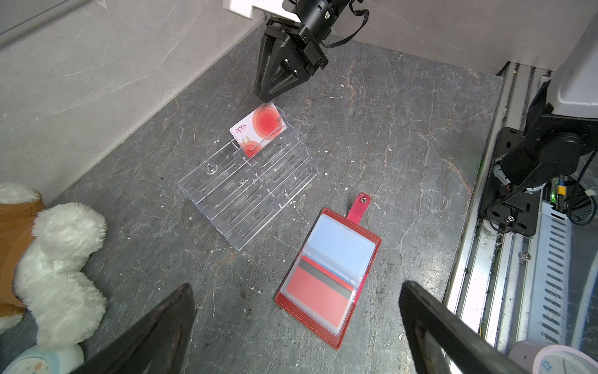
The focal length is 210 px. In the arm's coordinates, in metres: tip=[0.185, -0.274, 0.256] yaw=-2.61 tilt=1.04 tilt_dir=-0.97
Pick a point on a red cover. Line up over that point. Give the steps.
Red cover: pixel (333, 339)
Where the gripper would land: (317, 313)
Offset right in the picture ~ 0.020 m
Offset up in the picture ~ -0.028 m
Picture right, in the arm's axes = (cos(yaw), sin(yaw)) = (cos(-2.61), sin(-2.61)) = (-0.862, -0.507)
Picture up, in the arm's axes = (-sin(yaw), cos(yaw)) = (0.507, -0.862)
Move = offset right * picture right + offset up * picture up = 0.020 * (-0.862, -0.507) + (-0.028) * (0.507, -0.862) = (-0.031, 0.014) m
New position = tip + move = (0.185, -0.274) + (-0.031, 0.014) = (0.154, -0.260) m
Length of the move = sqrt((-0.031)**2 + 0.014**2) = 0.034 m
Already lined up (within 0.02 m)? 0.034 >= 0.02, so no
